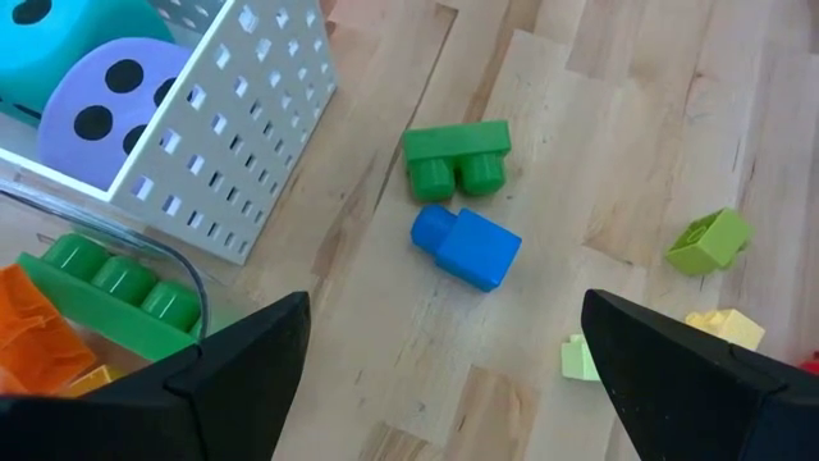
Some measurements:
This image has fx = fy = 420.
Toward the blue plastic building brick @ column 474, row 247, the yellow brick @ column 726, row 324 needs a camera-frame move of 13.6 centimeters to the left, 4.1 centimeters up and 0.7 centimeters forward.
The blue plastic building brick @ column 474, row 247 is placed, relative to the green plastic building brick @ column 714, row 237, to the left in this shot.
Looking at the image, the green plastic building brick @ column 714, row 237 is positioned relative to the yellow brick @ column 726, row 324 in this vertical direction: up.
